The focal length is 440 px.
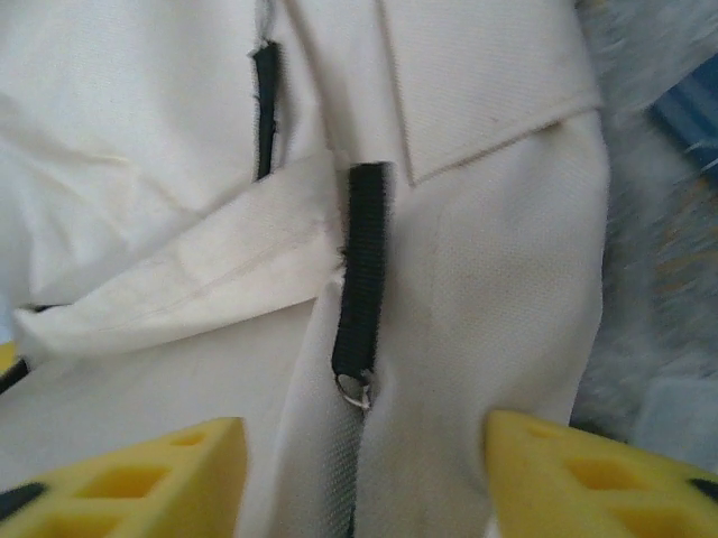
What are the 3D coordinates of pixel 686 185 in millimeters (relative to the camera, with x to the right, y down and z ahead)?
(83, -22, 111)

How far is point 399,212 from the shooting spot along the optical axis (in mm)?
109

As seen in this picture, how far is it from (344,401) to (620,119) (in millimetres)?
104

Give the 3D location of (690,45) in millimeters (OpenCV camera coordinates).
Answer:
(82, -56, 108)

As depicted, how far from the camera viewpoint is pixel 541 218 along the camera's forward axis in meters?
0.091

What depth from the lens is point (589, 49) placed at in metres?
0.120

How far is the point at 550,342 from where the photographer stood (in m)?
0.089

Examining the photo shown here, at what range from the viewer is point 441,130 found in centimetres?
10.6

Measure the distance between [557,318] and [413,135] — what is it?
56mm

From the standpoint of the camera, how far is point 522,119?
0.311 ft

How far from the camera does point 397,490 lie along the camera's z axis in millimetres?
87

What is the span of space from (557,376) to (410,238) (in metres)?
0.043

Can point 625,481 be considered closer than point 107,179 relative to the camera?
Yes

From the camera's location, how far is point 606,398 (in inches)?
4.99

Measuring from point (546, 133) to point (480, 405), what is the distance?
60 mm

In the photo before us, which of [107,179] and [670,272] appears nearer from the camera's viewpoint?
[670,272]

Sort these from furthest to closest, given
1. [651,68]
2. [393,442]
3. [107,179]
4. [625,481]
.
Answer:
[107,179] → [651,68] → [393,442] → [625,481]

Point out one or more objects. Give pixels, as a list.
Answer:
- small metal ring (356,389)
